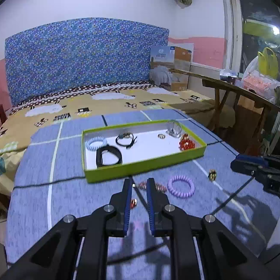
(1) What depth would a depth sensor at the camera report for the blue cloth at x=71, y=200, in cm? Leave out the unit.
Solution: 18.3
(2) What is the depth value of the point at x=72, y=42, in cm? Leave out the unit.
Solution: 94.1
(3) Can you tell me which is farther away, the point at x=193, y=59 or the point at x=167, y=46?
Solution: point at x=193, y=59
